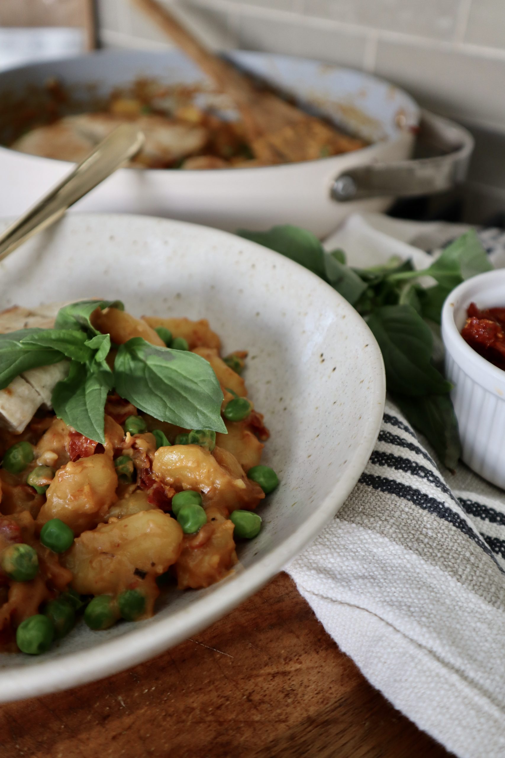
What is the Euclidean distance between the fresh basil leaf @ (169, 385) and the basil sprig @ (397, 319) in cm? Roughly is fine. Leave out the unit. 11
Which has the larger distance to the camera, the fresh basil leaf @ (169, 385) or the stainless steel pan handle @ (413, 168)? stainless steel pan handle
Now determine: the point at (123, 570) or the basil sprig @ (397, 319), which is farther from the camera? basil sprig @ (397, 319)
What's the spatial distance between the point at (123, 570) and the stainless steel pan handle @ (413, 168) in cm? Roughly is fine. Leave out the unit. 28
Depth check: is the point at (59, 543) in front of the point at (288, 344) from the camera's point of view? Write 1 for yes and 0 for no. 1
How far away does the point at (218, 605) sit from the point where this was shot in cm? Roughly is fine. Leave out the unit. 30
